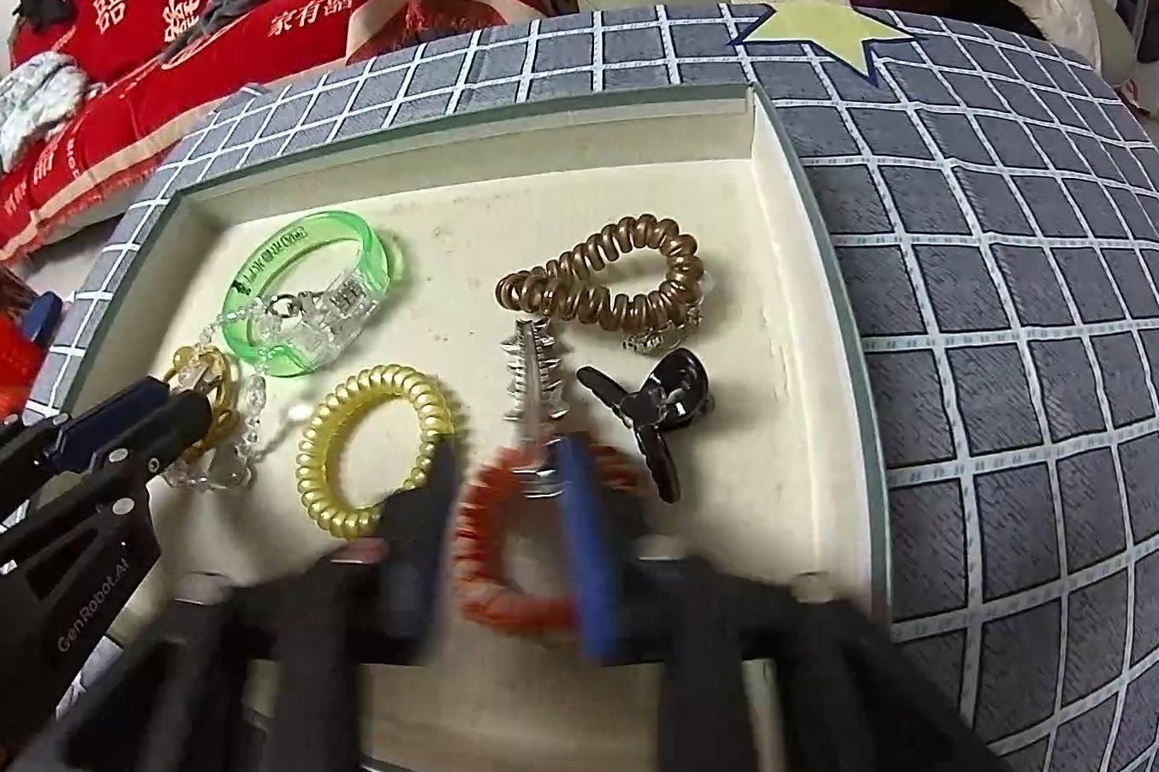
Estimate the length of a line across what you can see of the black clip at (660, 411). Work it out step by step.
Actual span ≈ 2.3 cm
Opposite edges: (632, 431), (708, 378)
Apparent span = √((708 - 632)² + (431 - 378)²) = 93 px
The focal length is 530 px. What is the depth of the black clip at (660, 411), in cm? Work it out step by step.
Depth = focal length · actual span / apparent span = 530 · 2.3 / 93 = 13.1 cm
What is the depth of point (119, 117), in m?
1.047
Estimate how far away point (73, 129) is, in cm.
114.3
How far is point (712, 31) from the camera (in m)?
0.251
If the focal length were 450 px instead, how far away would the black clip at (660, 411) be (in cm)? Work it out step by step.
Depth = focal length · actual span / apparent span = 450 · 2.3 / 93 = 11.1 cm
